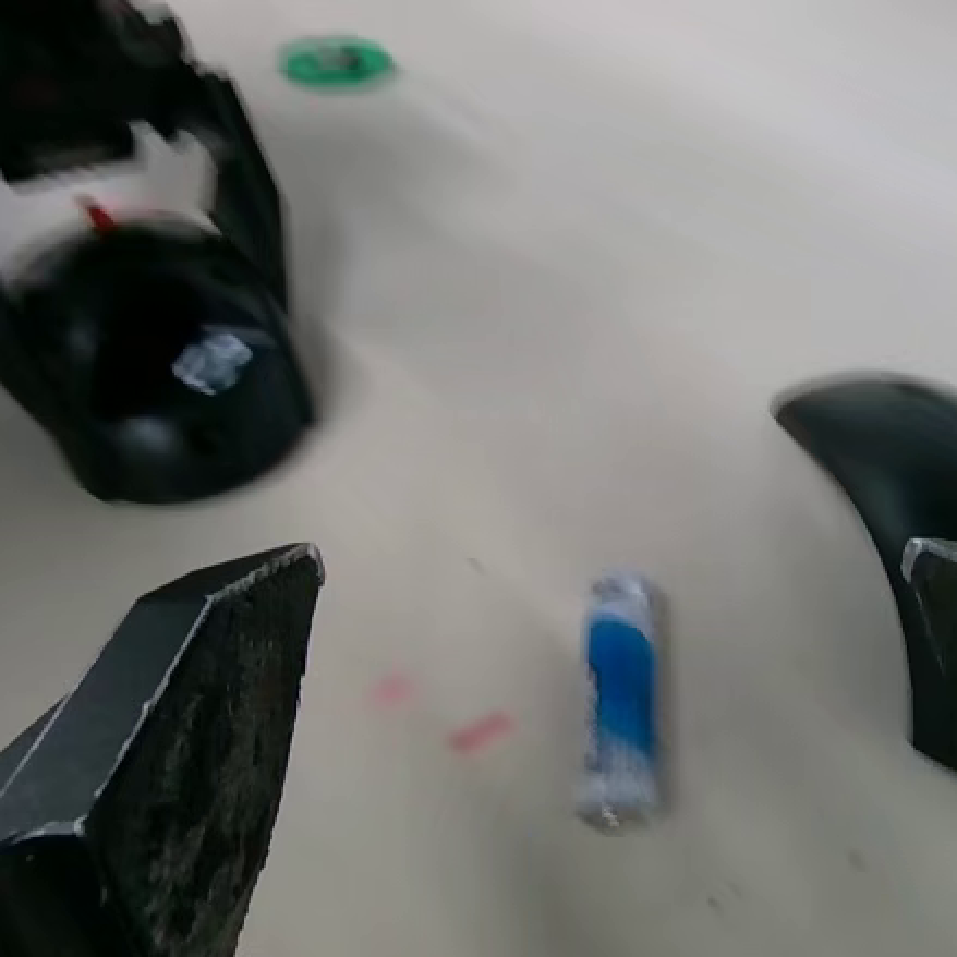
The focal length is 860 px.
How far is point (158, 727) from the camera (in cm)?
6.2
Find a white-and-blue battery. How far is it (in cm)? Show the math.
Position in the image: (615, 796)
Opposite edges: (591, 701), (655, 701)
Size in the image = 655 - 591 = 64 px
Real size ~ 1.1 cm
Distance = focal length * real size / size in the image = 860 * 1.1 / 64 = 14.8 cm
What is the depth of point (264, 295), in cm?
20.7
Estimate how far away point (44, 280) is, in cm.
19.6
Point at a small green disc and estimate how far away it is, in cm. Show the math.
Position in the image: (325, 64)
Opposite edges: (282, 64), (393, 64)
Size in the image = 393 - 282 = 111 px
Real size ~ 4.8 cm
Distance = focal length * real size / size in the image = 860 * 4.8 / 111 = 37.2 cm
